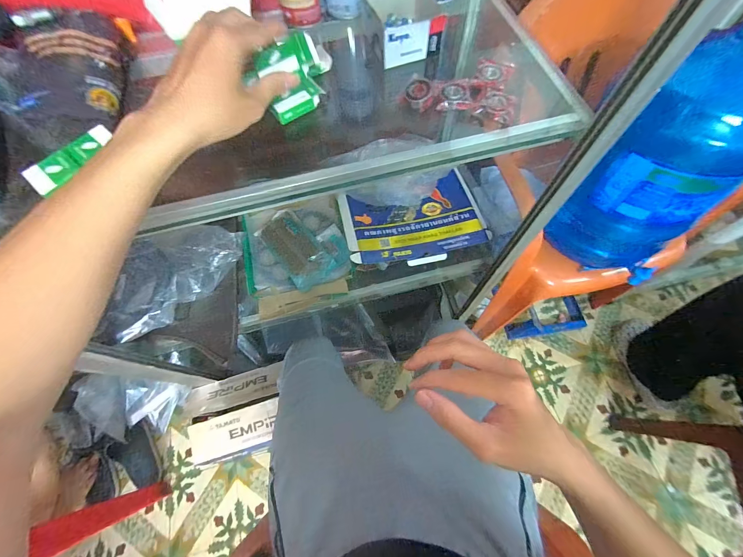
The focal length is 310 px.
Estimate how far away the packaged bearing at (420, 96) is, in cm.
37.5
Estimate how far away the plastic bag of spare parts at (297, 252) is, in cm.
71.0
